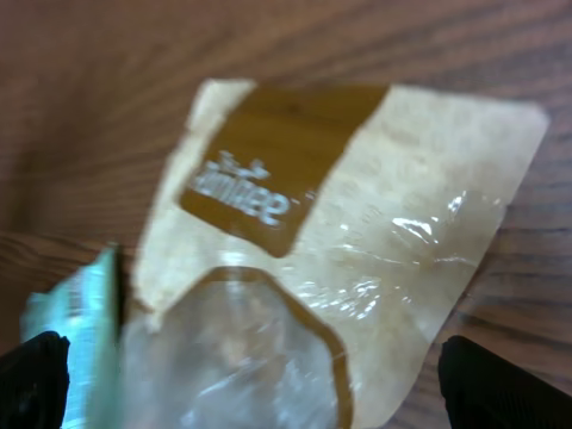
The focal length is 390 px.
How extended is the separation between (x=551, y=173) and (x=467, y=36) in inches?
2.29

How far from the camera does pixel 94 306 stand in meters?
0.192

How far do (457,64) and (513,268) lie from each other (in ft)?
0.248

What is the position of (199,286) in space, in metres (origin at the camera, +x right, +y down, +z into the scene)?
(-0.032, 0.026, 0.140)

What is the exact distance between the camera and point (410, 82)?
15.3 cm

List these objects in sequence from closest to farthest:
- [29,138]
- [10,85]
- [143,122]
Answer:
1. [143,122]
2. [29,138]
3. [10,85]

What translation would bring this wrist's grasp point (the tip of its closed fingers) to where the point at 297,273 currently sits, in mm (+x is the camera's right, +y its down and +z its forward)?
(9, -17, 23)

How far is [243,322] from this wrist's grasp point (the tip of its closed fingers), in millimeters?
35

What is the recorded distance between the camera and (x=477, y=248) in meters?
0.097

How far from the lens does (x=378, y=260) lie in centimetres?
10.8

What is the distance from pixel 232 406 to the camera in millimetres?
131

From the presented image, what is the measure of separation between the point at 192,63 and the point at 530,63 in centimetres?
15.8

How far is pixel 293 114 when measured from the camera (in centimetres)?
14.0

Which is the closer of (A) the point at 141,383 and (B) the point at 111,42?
(A) the point at 141,383

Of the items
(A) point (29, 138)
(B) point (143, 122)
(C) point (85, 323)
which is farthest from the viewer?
(A) point (29, 138)

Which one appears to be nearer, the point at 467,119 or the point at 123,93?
the point at 467,119

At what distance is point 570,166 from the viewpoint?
0.415 feet

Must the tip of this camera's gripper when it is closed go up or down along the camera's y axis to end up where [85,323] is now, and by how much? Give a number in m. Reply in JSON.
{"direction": "down", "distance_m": 0.021}

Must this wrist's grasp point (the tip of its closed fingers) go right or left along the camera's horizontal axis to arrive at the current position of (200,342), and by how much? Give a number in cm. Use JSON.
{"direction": "left", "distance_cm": 2.5}

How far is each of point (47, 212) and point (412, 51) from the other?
24.9 centimetres

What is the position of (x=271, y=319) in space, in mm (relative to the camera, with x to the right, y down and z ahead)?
(-5, 34, 124)

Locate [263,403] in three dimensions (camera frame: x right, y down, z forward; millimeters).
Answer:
(-7, 62, 127)

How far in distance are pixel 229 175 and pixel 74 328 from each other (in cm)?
12.4

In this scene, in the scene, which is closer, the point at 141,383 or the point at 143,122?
the point at 141,383

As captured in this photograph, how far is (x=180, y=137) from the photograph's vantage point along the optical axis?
0.207 metres

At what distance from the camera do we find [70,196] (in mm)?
248

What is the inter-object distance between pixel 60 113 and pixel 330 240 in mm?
245
